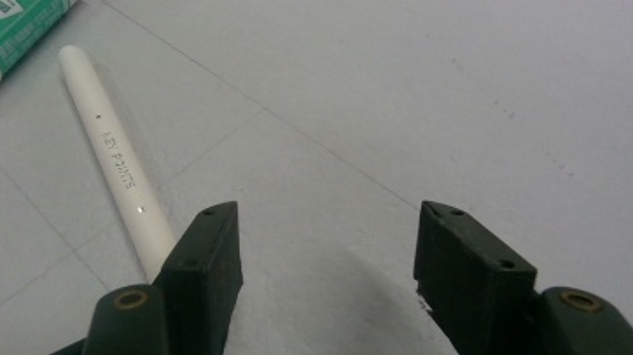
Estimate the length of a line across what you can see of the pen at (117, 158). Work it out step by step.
Physical span ≈ 1.3 cm
Endpoints: (99, 166), (133, 152)
Span in pixels = √((133 - 99)² + (166 - 152)²) = 37 px
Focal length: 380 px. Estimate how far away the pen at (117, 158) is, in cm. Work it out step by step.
Distance = focal length × physical span / span in pixels = 380 × 1.3 / 37 = 13.4 cm
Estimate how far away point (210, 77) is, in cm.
17.4
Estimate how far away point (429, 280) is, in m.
0.09
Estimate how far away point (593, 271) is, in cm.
12.9
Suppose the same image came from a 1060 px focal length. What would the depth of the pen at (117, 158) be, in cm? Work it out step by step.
Distance = focal length × physical span / span in pixels = 1060 × 1.3 / 37 = 37.2 cm
